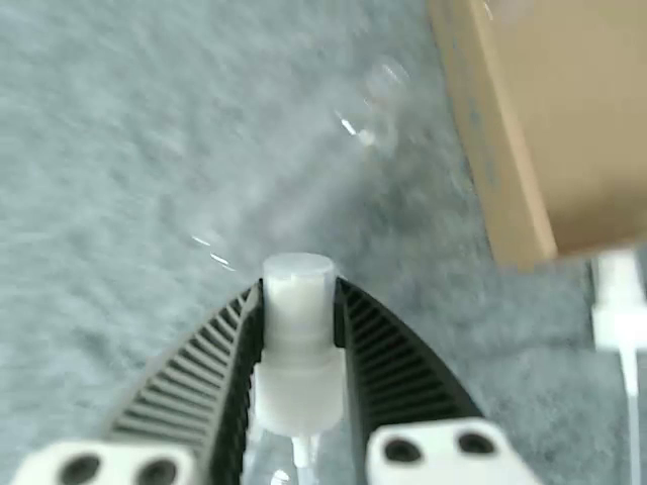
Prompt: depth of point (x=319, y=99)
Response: 22.6 cm.

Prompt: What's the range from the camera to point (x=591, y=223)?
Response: 21.8 cm.

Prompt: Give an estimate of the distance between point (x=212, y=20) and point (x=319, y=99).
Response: 7.3 cm.

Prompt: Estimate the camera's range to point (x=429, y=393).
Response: 9.2 cm.

